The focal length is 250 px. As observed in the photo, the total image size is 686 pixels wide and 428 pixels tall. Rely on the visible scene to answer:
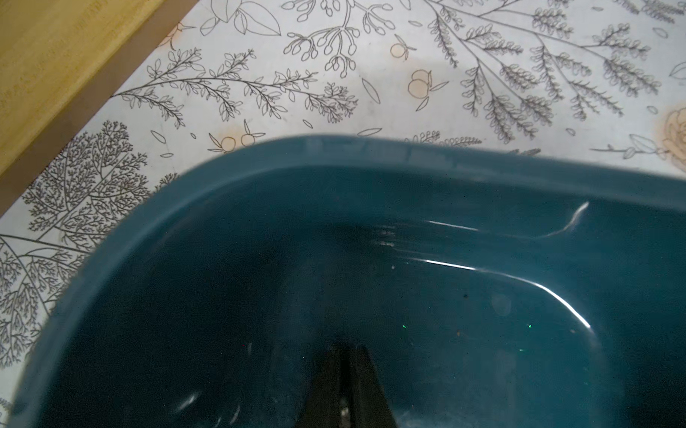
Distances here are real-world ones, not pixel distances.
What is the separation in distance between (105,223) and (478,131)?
0.166 meters

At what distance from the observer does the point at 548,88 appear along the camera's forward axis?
0.112m

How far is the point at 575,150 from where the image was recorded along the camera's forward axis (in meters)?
0.108

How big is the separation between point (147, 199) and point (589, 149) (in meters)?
0.189

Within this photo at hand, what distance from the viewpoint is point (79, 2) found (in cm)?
11.0

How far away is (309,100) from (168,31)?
0.076 m

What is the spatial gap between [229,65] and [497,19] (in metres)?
0.125

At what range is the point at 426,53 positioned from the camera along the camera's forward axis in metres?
0.116

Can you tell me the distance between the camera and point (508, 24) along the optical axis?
117 millimetres

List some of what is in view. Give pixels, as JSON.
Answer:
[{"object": "wing nut", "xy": [344, 414]}]

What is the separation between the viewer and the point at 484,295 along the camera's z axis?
10.4cm

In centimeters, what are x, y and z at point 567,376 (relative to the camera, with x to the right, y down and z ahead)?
(8.7, 5.9, 9.9)

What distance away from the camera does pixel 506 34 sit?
11.6 centimetres

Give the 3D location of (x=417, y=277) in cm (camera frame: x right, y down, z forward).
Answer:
(3.1, 2.5, 10.6)

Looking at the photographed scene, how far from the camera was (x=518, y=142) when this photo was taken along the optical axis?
0.358 ft
